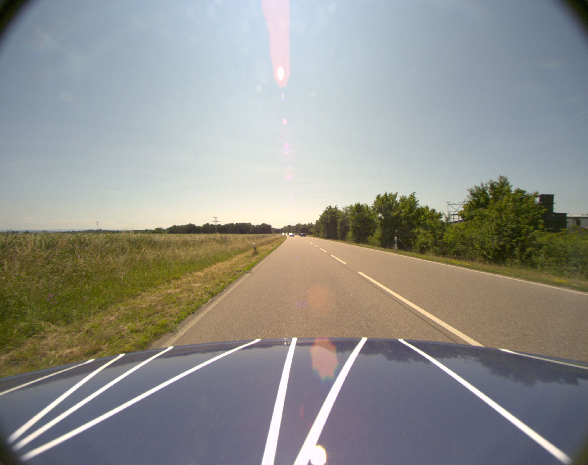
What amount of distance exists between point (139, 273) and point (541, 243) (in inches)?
569

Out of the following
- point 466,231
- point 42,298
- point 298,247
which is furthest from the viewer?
point 298,247

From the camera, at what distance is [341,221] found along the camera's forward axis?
37.3 meters

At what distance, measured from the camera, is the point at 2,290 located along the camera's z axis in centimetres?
392

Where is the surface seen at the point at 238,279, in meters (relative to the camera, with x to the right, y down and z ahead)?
(-2.06, 1.62, 7.52)

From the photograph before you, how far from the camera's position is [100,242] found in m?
8.07

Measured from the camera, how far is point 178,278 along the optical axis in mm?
7585

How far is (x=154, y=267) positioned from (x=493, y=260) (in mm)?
14189

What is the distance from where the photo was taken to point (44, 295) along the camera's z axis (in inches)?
183

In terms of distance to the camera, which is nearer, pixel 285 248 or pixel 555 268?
pixel 555 268

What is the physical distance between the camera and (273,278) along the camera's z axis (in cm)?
768

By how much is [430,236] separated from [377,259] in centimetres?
690

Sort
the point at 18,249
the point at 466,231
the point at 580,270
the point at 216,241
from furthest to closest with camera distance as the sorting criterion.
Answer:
the point at 216,241
the point at 466,231
the point at 580,270
the point at 18,249

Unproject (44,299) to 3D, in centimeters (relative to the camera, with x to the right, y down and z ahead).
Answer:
(-565, 146, 466)

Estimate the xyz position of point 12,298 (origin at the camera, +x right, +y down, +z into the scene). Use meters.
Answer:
(-5.07, 1.14, 3.70)

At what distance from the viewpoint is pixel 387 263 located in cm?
1030

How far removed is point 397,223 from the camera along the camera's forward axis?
1804cm

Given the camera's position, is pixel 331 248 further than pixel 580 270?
Yes

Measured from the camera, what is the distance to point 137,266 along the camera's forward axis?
299 inches

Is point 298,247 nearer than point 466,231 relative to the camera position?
No

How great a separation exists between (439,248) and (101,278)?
53.3 feet

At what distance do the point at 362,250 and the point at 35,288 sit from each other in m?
16.7

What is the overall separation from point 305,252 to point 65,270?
13.6m
